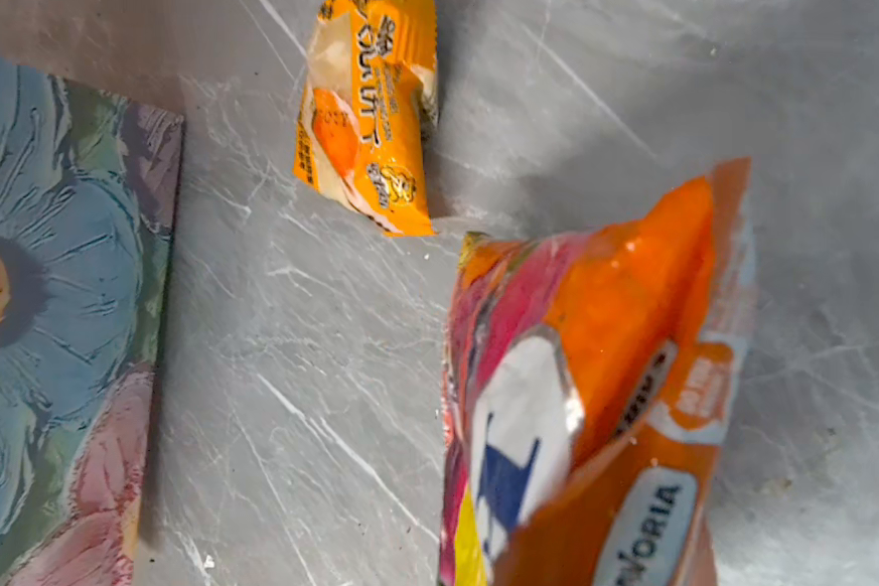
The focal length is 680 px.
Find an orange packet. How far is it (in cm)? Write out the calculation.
Location: (367, 116)
Opposite edges: (305, 84), (436, 91)
Size in the image = √((436 − 305)² + (91 − 84)²) = 131 px
Physical size ≈ 4.5 cm
Depth = focal length × physical size / size in the image = 680 × 4.5 / 131 = 23.4 cm
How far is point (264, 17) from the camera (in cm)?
28.7
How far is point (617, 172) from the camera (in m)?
0.206
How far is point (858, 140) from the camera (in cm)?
17.2
